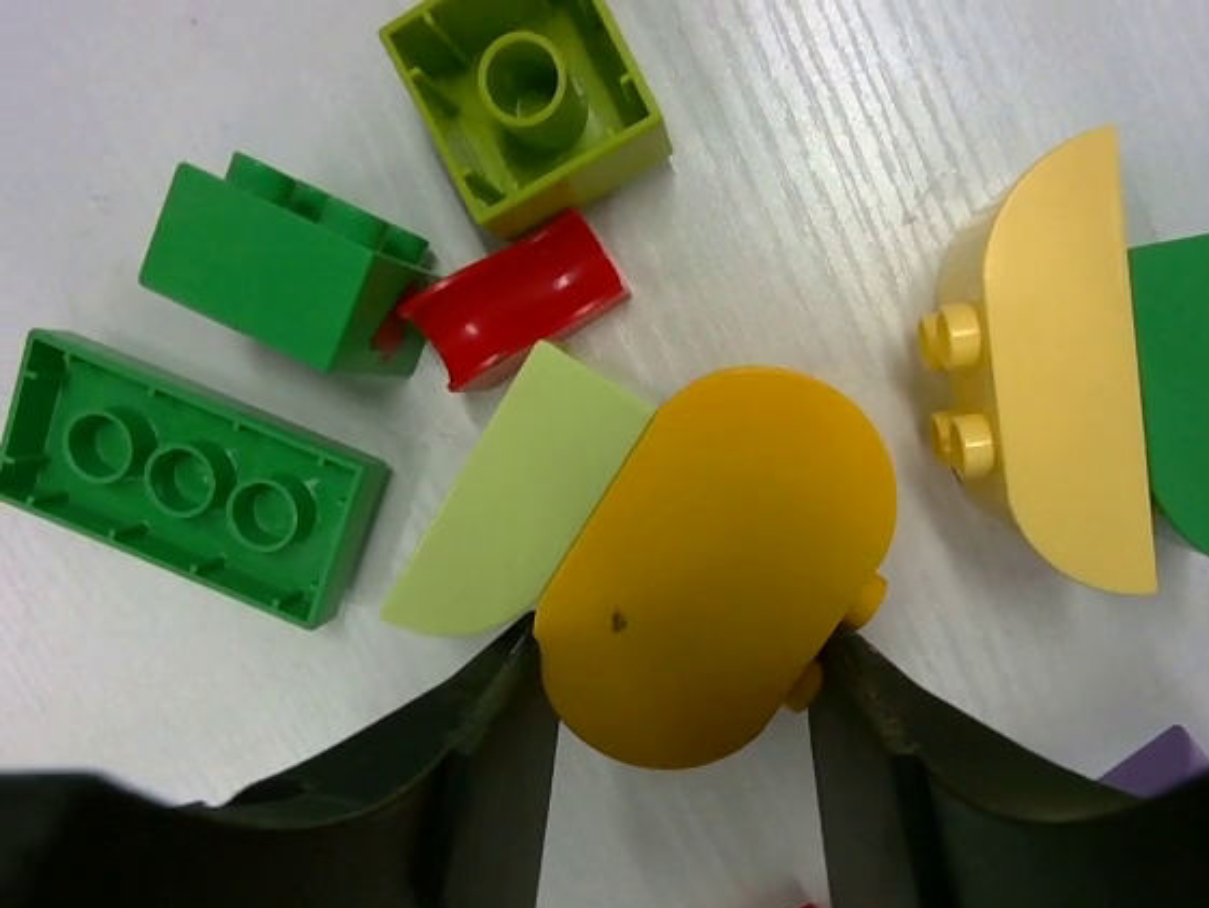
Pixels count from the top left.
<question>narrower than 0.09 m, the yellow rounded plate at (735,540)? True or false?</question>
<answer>True</answer>
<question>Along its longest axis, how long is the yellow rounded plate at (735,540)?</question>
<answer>It measures roughly 0.061 m.</answer>
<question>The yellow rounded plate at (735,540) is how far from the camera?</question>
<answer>Approximately 0.117 m.</answer>
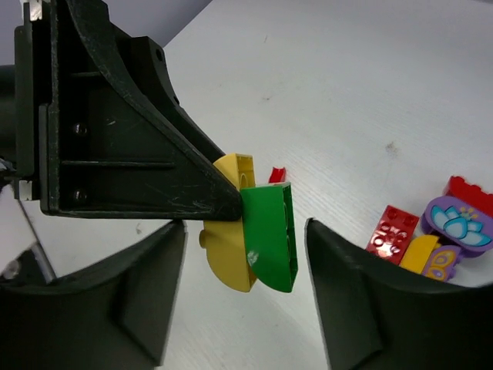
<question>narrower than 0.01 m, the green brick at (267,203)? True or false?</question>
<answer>False</answer>
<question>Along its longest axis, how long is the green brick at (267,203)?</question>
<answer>It measures roughly 0.045 m.</answer>
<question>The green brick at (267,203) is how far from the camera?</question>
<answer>Approximately 0.130 m.</answer>
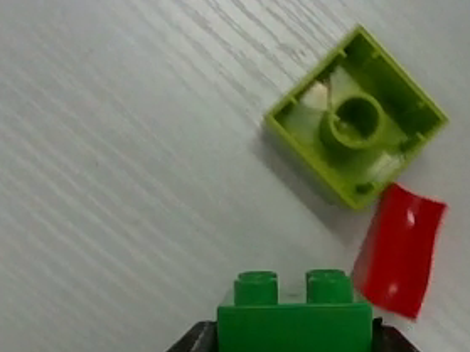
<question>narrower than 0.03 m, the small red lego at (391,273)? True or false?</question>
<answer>True</answer>
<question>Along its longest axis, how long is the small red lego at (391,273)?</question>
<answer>It measures roughly 0.030 m.</answer>
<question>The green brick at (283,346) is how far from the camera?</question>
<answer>Approximately 0.137 m.</answer>
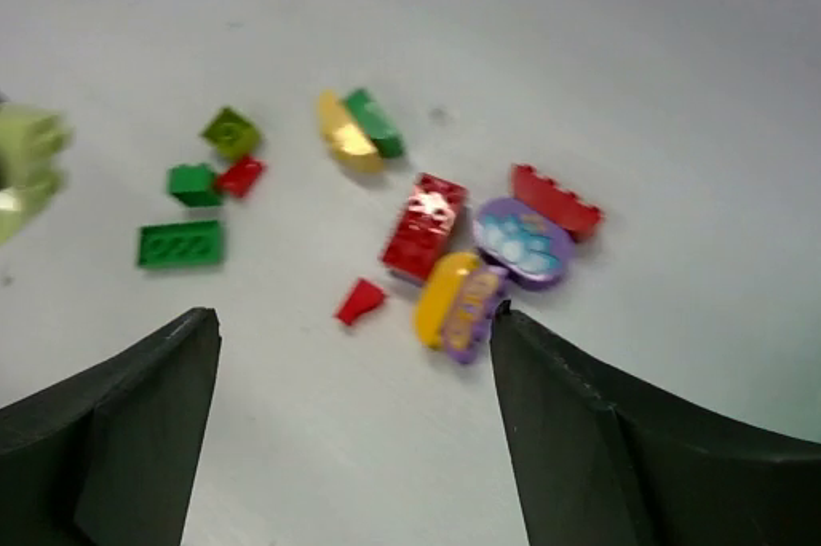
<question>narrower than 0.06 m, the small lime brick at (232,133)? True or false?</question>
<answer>True</answer>
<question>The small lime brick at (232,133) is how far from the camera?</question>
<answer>Approximately 0.465 m.</answer>
